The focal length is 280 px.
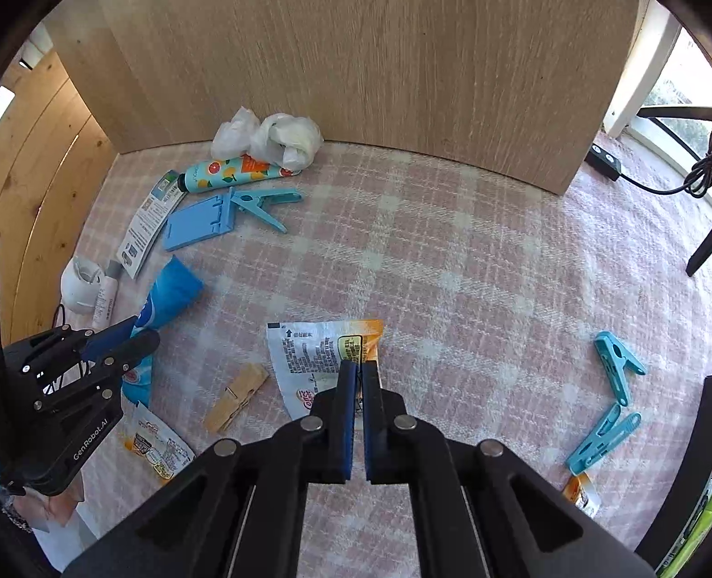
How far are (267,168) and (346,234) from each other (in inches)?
3.46

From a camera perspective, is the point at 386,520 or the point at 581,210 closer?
the point at 386,520

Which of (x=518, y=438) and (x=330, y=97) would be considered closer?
(x=518, y=438)

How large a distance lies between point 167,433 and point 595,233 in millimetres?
355

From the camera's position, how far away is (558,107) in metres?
0.11

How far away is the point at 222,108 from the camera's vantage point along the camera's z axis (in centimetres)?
19.9

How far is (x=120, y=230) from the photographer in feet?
0.77

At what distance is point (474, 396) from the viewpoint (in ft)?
0.46

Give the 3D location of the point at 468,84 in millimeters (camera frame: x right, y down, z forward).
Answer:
(66, -122, 125)

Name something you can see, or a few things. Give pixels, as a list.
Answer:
- orange-and-white snack sachet [316,351]

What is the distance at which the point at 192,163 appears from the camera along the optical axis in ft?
0.74

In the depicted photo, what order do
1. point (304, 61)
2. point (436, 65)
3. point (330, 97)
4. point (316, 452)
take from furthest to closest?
point (330, 97) > point (304, 61) > point (436, 65) > point (316, 452)

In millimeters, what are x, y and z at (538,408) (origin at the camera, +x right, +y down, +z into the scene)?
(107, 69, 129)

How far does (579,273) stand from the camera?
0.14m

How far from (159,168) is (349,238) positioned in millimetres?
255

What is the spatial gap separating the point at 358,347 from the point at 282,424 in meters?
0.08

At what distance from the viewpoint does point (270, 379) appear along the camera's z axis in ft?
0.53

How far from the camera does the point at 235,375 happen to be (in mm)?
167
